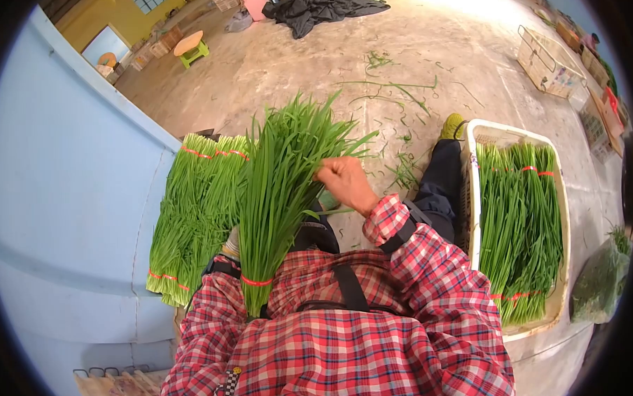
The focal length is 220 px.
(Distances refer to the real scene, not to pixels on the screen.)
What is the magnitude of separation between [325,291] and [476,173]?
49.9 centimetres

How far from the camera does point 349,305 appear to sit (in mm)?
290

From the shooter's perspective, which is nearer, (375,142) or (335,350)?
(335,350)

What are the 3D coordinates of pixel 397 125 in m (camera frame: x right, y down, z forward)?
(0.401, -0.354, 0.966)

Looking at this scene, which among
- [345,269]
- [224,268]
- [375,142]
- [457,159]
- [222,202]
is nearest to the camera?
[345,269]

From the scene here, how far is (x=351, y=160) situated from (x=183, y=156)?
91.7 cm

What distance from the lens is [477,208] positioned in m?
0.45

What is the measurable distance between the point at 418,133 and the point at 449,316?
3.044 ft

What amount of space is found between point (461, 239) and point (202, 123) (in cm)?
163.8

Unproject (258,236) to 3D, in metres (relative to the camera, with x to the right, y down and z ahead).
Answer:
(-0.103, 0.069, 0.372)

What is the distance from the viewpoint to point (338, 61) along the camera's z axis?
4.029 ft

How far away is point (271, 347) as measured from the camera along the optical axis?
192 mm

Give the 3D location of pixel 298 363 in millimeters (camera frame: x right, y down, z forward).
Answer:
(-17, 173, 176)

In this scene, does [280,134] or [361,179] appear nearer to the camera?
[361,179]

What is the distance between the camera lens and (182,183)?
0.86 m

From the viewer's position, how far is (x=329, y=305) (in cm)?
31.3

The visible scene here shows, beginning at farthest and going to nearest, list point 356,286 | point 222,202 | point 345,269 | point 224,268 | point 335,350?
point 222,202 > point 224,268 > point 345,269 > point 356,286 > point 335,350

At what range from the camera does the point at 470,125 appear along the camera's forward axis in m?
0.50

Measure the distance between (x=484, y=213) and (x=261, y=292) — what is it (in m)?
0.61

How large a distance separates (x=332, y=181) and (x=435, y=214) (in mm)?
389

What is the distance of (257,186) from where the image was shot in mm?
369

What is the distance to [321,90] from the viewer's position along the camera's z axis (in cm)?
116.9

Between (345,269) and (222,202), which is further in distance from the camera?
(222,202)
